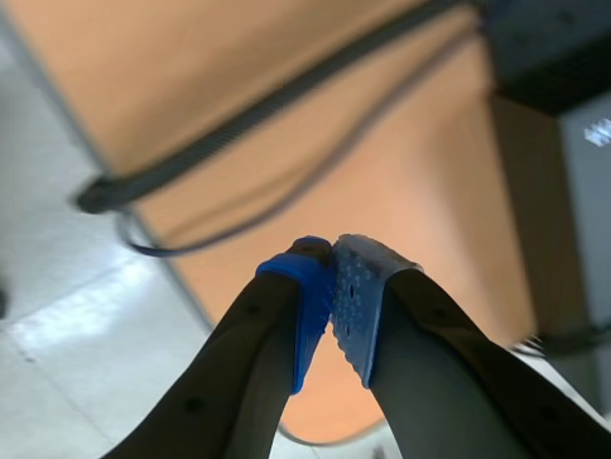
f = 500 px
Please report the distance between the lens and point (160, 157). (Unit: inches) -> ~10.8 inches
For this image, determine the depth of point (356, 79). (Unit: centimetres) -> ~29.5 centimetres
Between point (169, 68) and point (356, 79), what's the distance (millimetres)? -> ~107 millimetres
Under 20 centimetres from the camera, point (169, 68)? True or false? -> false
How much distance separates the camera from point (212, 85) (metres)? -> ~0.278 metres
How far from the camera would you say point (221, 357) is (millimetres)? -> ~78 millimetres
